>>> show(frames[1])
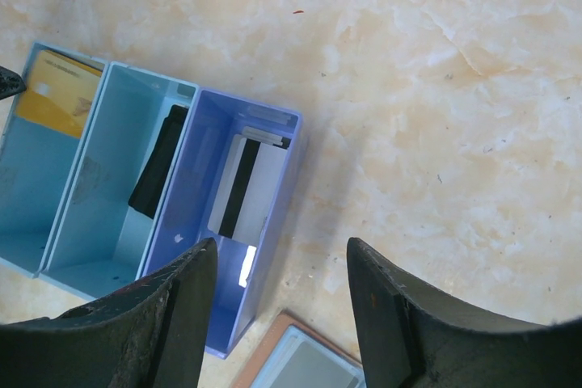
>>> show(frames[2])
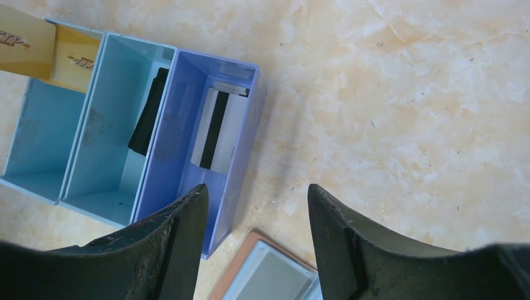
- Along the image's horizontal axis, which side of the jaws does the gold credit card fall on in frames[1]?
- left
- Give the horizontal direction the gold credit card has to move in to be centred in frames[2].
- right
